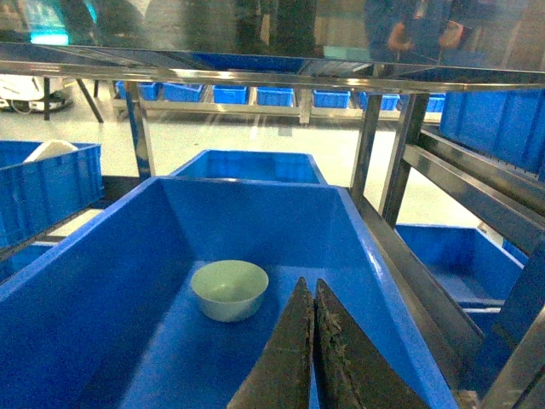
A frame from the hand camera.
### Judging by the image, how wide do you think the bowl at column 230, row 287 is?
109 mm

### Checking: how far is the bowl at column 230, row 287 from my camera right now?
581 mm

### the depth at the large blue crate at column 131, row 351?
443 mm

